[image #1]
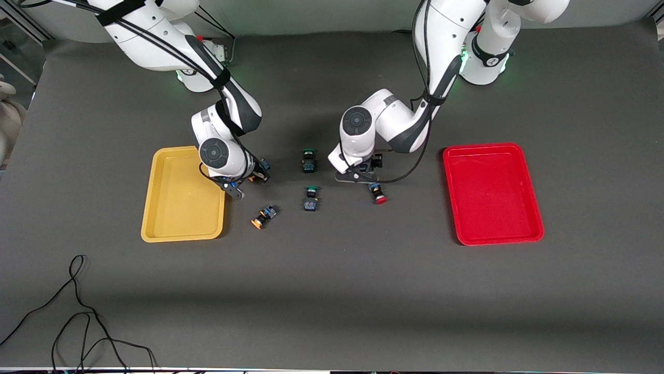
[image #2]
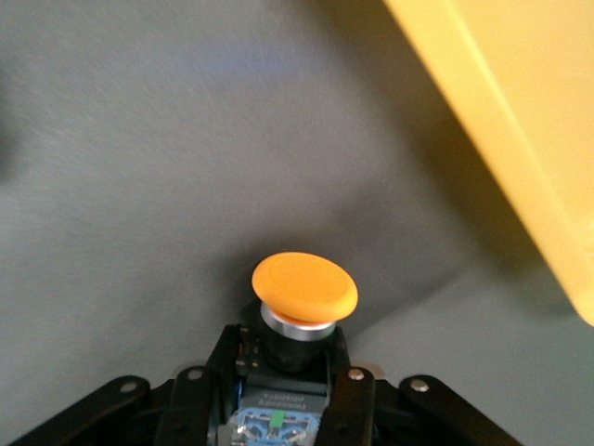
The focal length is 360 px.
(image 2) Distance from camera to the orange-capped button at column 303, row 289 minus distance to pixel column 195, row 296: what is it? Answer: I'd say -0.9 inches.
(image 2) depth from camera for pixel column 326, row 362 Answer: Depth: 5.5 inches.
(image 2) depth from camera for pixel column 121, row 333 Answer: Depth: 6.2 inches.
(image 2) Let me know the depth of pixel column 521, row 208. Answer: Roughly 5.1 inches.
